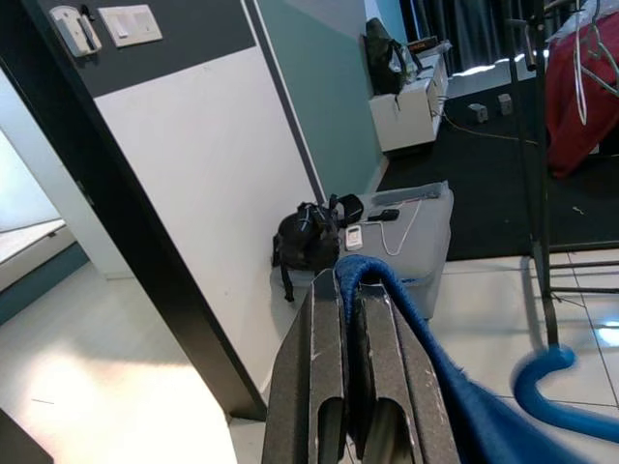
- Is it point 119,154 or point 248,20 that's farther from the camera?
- point 248,20
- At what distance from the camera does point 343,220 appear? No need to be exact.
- ~1291 millimeters
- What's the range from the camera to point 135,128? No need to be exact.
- ~901 millimeters
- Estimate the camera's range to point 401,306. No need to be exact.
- ~94 millimeters
